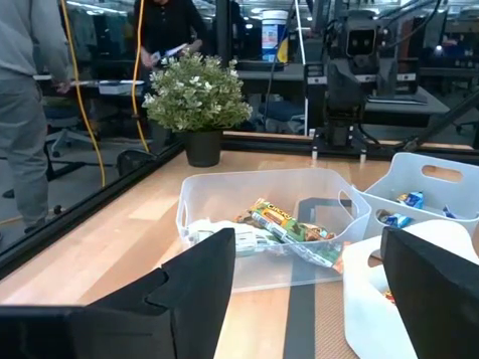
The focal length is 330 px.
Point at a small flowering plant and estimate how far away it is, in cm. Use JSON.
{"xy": [194, 104], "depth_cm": 58.1}
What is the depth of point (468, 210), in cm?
48.6
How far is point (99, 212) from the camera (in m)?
0.489
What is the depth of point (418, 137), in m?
0.716
